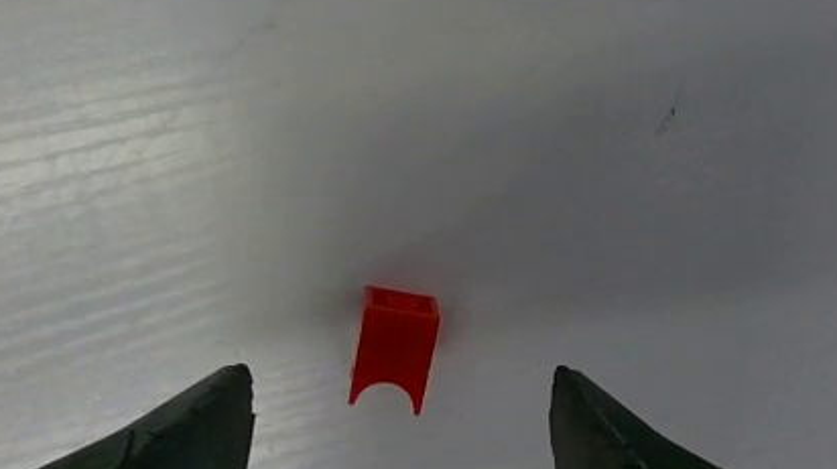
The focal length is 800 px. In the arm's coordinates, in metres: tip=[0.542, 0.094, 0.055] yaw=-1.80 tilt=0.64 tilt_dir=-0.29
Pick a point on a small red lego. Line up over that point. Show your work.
Small red lego: pixel (395, 344)
Spot straight below the gripper: (399, 349)
Gap right in the image ≈ -0.001 m
Gap up in the image ≈ 0.002 m
Image right, in the arm's axes = (cos(yaw), sin(yaw)) = (cos(-1.80), sin(-1.80)) = (-0.227, -0.974)
Image up, in the arm's axes = (-sin(yaw), cos(yaw)) = (0.974, -0.227)
Move = gap right * image right + gap up * image up = -0.001 * (-0.227, -0.974) + 0.002 * (0.974, -0.227) = (0.002, 0.001) m
Goal = tip + move = (0.542, 0.094) + (0.002, 0.001) = (0.544, 0.095) m
Distance to move = sqrt(0.002^2 + 0.001^2) = 0.002 m
Lined up already (within 0.02 m)? 0.002 < 0.02, so yes
